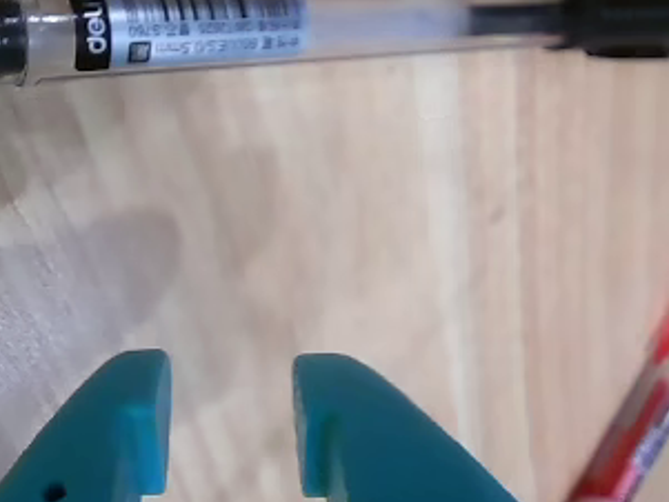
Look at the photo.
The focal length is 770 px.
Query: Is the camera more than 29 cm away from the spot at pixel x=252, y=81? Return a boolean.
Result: false
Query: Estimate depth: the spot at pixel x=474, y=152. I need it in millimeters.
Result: ~209 mm
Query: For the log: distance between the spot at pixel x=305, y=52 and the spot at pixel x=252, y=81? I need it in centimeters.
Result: ~1.3 cm
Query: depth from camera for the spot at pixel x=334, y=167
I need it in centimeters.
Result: ~18.0 cm
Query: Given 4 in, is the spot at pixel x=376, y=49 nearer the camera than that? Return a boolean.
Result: false
